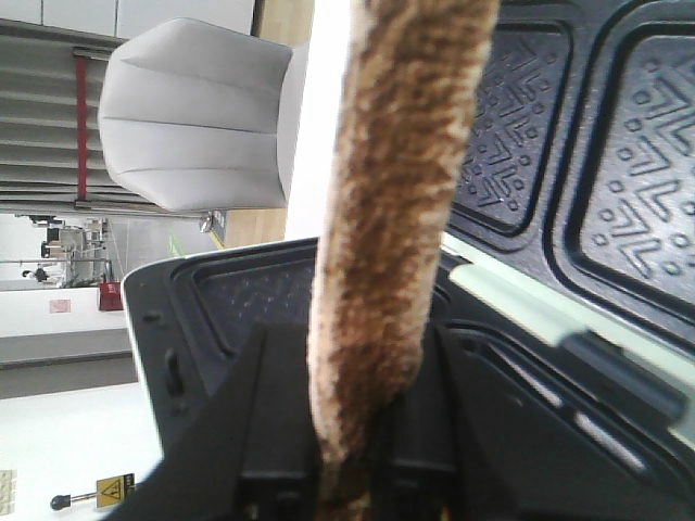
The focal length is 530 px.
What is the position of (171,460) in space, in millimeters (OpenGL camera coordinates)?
(-23, -29, -70)

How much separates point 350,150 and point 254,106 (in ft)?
4.86

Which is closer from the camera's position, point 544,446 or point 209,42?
point 544,446

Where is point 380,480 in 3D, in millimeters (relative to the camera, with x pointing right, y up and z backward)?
(5, -37, -81)

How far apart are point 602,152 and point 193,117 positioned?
134.3 centimetres

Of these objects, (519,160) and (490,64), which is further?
(490,64)

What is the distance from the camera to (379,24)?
6.5cm

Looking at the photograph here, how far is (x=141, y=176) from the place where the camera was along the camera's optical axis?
4.513 ft

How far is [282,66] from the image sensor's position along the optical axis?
56.82 inches

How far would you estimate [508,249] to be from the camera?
0.28 metres

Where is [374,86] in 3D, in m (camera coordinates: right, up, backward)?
(0.003, 0.019, -0.067)

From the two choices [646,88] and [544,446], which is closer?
[544,446]

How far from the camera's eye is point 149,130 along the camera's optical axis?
1.42 meters

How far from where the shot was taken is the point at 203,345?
0.23m

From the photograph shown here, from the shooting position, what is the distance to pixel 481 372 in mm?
90

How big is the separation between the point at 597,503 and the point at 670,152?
0.18 meters

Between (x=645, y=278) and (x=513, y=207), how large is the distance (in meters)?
0.08

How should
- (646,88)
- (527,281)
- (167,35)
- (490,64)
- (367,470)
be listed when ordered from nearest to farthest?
(367,470), (646,88), (527,281), (490,64), (167,35)

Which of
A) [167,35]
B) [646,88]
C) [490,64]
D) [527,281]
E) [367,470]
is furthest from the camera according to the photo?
[167,35]

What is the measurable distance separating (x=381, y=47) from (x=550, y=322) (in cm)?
20.7

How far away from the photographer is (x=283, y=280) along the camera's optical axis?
296 millimetres

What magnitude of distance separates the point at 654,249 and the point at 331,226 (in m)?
0.19

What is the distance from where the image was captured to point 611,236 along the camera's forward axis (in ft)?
0.76
